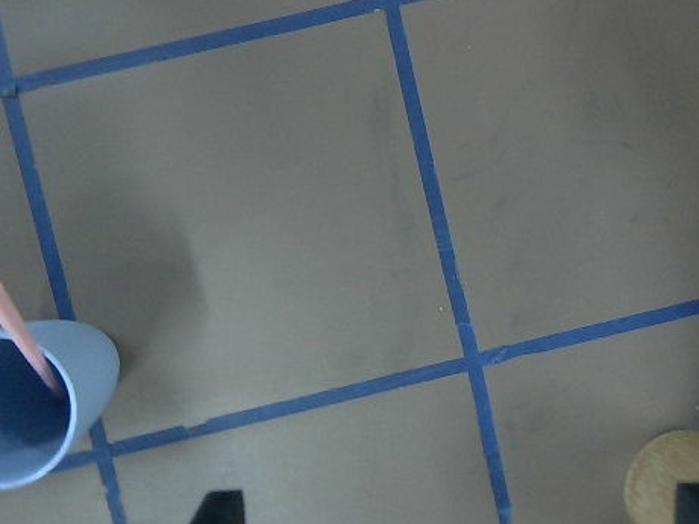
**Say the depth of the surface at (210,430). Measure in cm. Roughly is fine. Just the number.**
47

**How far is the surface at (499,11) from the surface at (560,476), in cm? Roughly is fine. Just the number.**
31

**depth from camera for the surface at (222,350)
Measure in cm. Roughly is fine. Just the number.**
46

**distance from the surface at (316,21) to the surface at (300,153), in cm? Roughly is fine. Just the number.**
8

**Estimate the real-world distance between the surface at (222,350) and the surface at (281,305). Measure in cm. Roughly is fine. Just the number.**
5

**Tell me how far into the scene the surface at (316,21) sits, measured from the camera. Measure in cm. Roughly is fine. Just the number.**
44

